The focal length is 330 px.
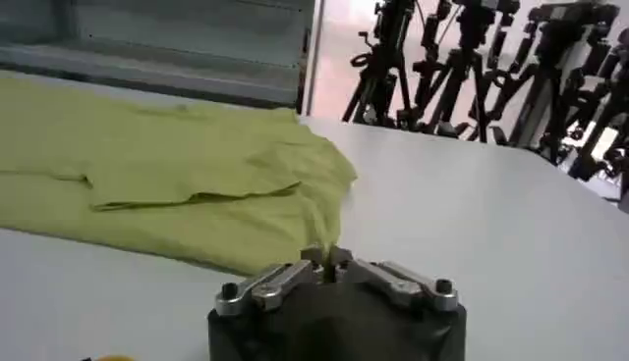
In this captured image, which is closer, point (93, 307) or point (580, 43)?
point (93, 307)

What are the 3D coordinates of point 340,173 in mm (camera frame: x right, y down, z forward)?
(24, -15, 348)

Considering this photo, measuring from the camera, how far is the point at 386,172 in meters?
0.375

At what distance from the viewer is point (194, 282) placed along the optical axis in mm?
192

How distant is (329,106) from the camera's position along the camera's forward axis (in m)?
1.335

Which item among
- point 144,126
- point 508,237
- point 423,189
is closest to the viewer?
point 508,237

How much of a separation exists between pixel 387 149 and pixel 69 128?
38.4 centimetres

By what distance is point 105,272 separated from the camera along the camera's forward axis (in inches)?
7.41

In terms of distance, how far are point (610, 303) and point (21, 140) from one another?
52.5cm

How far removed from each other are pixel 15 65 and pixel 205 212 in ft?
3.978

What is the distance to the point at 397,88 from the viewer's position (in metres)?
1.140

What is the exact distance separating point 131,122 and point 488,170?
1.523 feet

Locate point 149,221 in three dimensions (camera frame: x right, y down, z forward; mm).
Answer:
(-122, 25, 234)

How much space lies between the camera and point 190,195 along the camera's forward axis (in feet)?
0.886

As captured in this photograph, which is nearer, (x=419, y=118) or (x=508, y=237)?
(x=508, y=237)

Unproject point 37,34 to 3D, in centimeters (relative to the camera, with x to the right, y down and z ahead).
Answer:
(-95.0, -51.5, 109.2)

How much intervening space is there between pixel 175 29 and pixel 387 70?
32.50 inches

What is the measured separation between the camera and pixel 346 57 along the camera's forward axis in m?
1.237

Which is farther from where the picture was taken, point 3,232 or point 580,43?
point 580,43

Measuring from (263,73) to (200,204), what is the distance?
0.941 m

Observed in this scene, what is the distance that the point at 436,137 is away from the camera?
52.6 centimetres

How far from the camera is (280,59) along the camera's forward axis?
1.249m

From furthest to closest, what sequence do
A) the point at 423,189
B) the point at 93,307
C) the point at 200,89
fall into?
the point at 200,89 → the point at 423,189 → the point at 93,307
